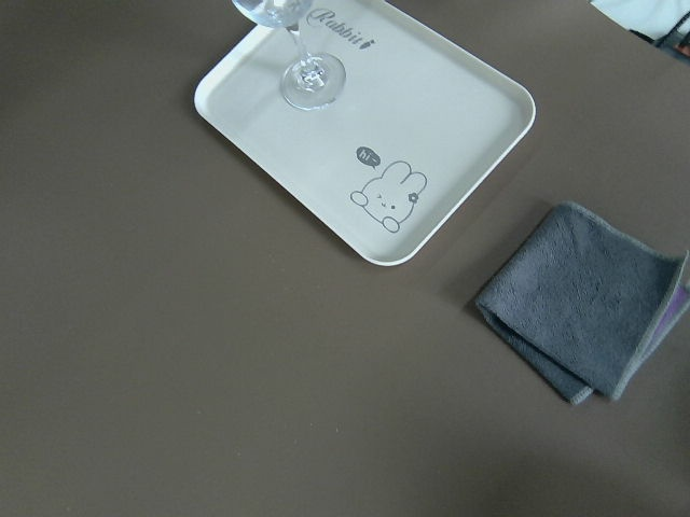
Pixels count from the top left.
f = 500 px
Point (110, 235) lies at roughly 20.6 in from the camera.
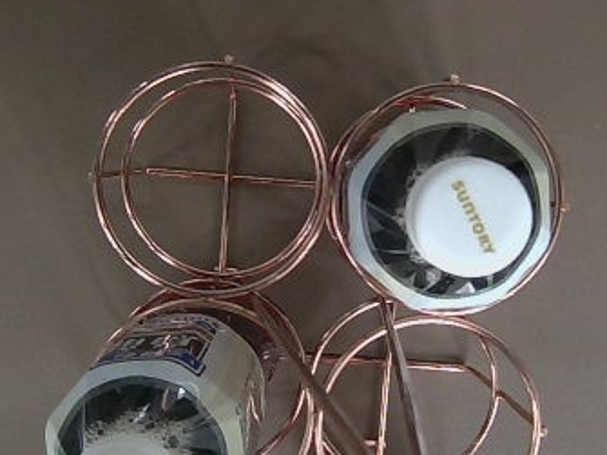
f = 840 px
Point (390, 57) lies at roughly 16.7 in from the camera.
